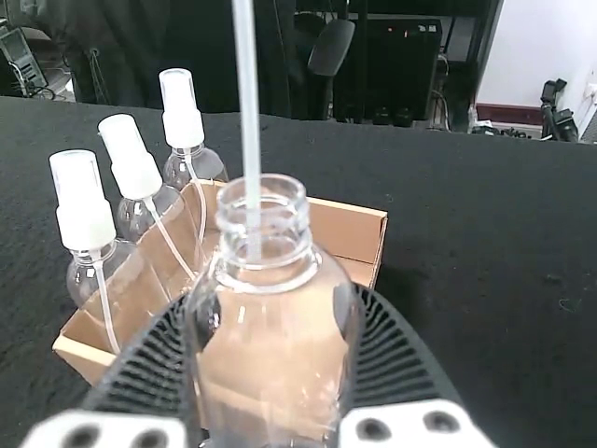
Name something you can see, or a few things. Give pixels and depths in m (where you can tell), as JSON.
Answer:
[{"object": "cardboard box", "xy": [360, 233], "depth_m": 0.283}, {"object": "uncapped clear bottle", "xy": [266, 280]}]

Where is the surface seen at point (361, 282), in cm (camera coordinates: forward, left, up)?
(28.7, -4.7, -4.3)

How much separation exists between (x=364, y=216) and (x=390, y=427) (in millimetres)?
203

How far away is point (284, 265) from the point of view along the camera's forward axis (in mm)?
100

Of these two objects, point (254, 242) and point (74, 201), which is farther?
point (74, 201)

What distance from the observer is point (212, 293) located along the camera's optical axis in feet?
0.345

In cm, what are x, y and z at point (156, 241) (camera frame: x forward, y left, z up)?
(24.9, 8.0, -1.3)

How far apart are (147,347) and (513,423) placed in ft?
0.701

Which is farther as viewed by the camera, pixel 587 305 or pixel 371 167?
pixel 371 167

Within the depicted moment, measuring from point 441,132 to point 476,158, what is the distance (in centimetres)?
4.4

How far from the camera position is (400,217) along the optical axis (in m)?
0.327

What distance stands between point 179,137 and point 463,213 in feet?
0.709

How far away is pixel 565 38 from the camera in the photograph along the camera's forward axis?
1.298 m

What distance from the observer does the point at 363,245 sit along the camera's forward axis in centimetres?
29.0

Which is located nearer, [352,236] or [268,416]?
[268,416]

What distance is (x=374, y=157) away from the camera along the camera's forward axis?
37.6 cm

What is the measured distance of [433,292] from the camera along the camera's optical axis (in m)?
0.282

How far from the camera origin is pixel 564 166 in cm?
35.4
